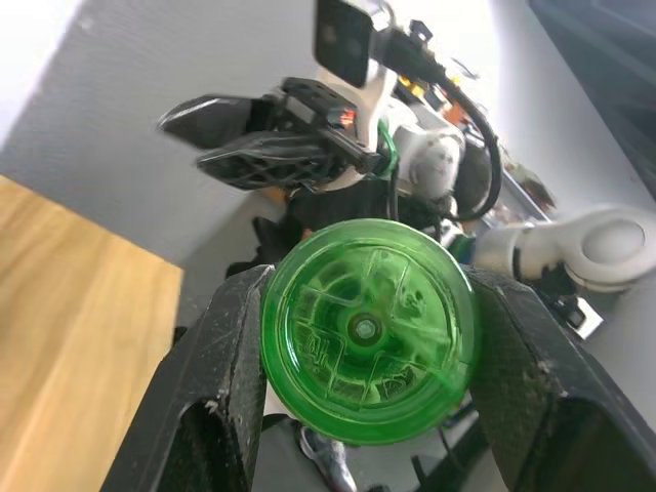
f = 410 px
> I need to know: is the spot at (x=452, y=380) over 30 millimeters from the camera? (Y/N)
Y
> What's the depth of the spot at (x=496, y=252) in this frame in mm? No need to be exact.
344 millimeters
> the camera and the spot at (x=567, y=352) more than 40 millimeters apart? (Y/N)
Y
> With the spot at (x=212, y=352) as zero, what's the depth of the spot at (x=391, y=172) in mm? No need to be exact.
201 millimeters
